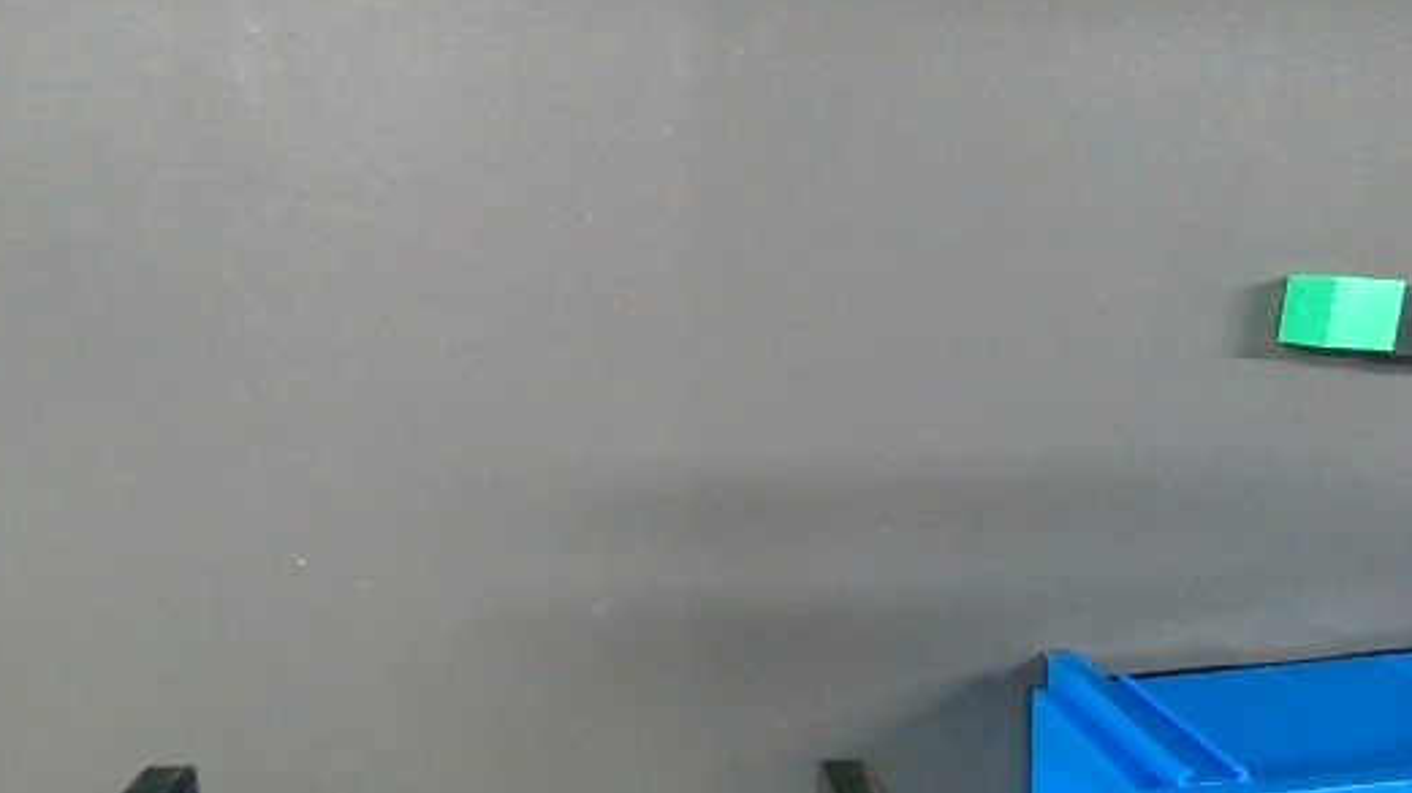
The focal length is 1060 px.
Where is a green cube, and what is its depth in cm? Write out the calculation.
Pixel: (1334, 313)
Edges: (1340, 347), (1344, 277)
Size in pixels = sqrt((1344 - 1340)^2 + (347 - 277)^2) = 70 px
Physical size: about 3.4 cm
Distance = focal length * physical size / size in pixels = 1060 * 3.4 / 70 = 51.5 cm
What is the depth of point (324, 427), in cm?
54.1
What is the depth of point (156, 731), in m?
0.574
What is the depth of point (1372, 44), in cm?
51.4
